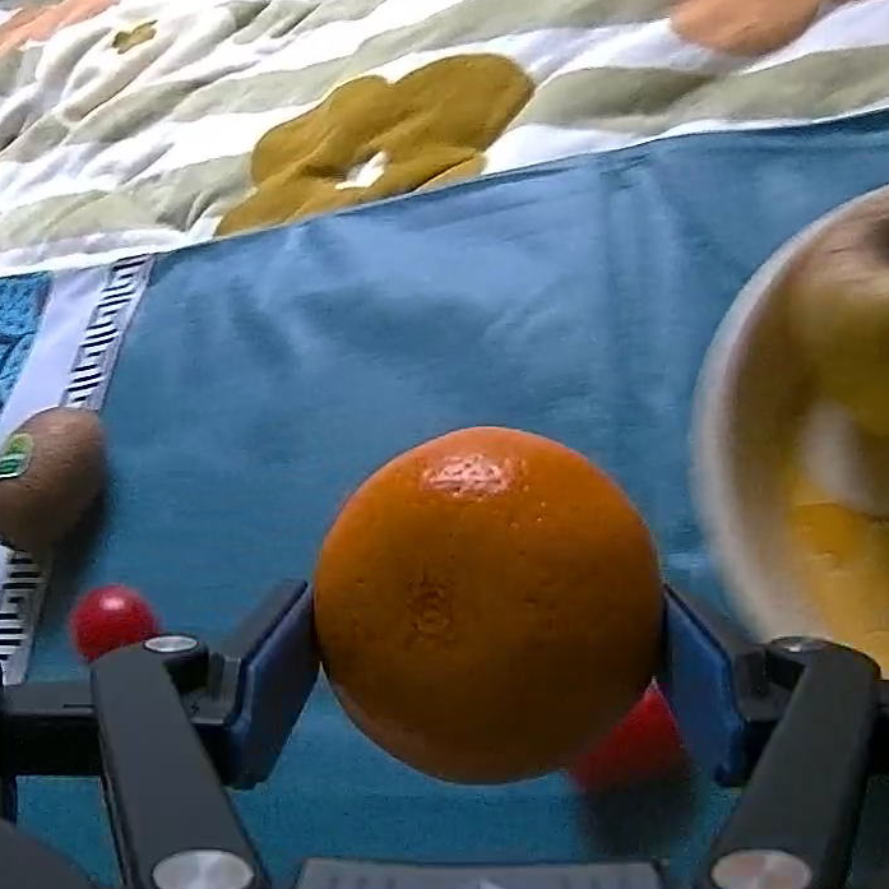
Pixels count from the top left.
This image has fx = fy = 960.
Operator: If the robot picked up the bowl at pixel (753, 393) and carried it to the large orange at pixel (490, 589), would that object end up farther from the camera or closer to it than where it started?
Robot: Closer.
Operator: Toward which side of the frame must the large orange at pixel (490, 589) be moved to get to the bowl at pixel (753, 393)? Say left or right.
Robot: Right.
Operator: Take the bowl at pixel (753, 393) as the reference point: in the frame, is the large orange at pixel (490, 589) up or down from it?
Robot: Down.
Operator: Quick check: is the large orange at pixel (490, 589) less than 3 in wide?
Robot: Yes.
